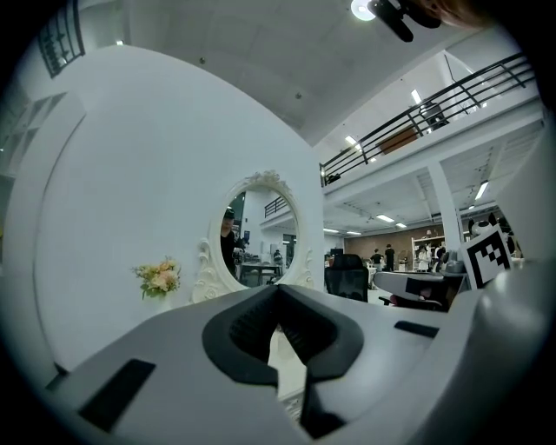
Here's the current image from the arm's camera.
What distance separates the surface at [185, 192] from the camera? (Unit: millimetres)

Somewhere near 568 mm.

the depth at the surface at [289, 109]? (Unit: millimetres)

Its depth is about 3849 mm.

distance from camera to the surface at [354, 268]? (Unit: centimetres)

It's about 136.1 cm away.

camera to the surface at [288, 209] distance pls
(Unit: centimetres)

The depth is 85.9 cm.

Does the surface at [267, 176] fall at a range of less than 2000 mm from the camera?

Yes.

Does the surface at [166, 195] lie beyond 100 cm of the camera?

No.

